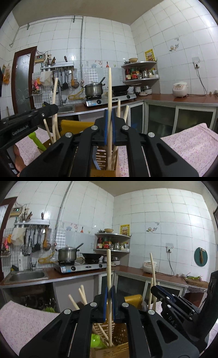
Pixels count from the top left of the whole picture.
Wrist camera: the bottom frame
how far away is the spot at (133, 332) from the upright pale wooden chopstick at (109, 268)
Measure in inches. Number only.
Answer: 3.9
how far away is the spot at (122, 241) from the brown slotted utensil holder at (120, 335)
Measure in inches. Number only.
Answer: 71.8
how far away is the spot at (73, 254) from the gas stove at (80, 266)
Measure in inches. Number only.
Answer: 7.1
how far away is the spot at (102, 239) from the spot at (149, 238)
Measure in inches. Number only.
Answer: 37.4
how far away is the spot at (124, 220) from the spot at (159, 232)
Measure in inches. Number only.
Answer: 35.1
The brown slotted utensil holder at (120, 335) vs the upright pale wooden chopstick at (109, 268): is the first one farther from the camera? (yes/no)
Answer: yes
